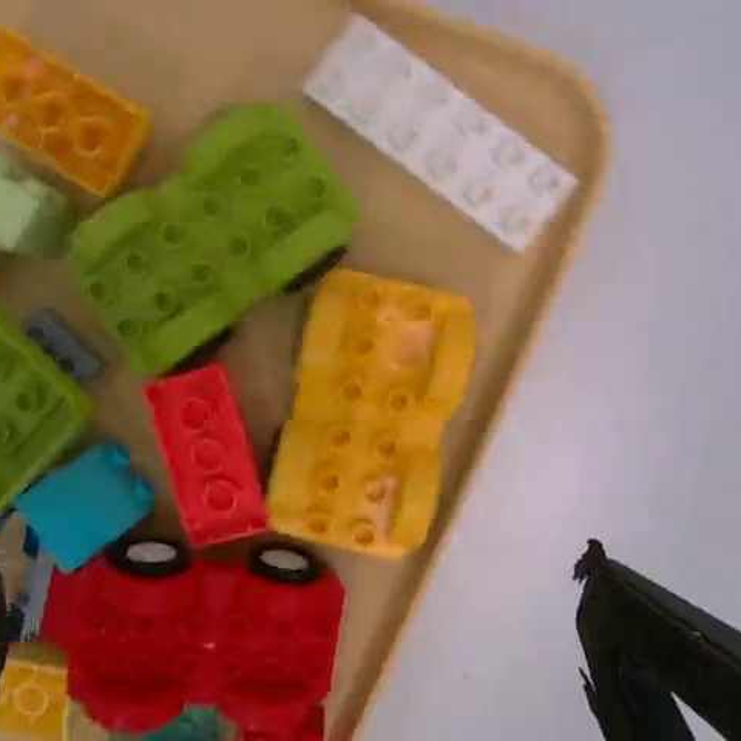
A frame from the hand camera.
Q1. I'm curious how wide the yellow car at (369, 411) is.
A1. roughly 5 cm

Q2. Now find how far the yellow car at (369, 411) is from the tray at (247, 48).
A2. roughly 14 cm

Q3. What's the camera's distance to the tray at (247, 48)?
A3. roughly 22 cm

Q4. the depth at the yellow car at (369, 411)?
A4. roughly 21 cm

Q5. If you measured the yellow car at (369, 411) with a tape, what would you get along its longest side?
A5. roughly 10 cm

